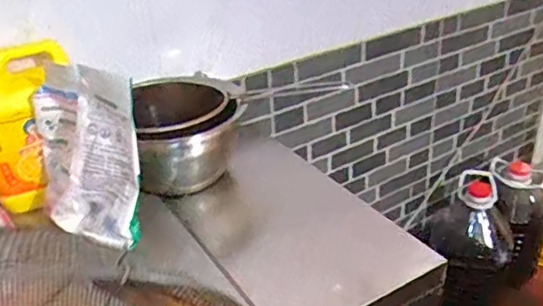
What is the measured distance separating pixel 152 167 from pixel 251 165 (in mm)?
225

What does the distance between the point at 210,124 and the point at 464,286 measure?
4.691ft

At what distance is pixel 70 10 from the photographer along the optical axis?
145.6cm

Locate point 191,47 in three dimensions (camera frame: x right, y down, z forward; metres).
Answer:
(-0.216, -0.287, 1.510)

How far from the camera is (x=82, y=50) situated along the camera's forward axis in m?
1.496

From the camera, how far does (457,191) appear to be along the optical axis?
2.084 metres

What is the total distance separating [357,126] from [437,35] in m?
0.488

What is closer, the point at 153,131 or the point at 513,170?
the point at 153,131

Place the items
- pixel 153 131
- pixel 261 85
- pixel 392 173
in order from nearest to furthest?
pixel 153 131 → pixel 261 85 → pixel 392 173

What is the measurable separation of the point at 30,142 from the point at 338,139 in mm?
927

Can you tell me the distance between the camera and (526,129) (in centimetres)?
247.9

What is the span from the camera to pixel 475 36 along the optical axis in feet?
6.922

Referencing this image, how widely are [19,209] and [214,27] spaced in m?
0.643

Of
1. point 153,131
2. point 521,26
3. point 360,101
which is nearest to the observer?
point 153,131

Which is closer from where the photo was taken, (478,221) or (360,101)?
(360,101)

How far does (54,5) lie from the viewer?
1.459 meters

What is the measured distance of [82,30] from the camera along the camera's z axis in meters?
1.471

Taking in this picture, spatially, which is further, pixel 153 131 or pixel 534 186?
pixel 534 186

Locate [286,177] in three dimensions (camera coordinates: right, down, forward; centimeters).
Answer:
(3.2, 5.0, 116.1)

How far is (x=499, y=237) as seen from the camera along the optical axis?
2044 millimetres

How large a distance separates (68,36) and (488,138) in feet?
5.463

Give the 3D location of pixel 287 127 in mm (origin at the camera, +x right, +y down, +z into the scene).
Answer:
(44, -71, 1551)

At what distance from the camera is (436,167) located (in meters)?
2.106
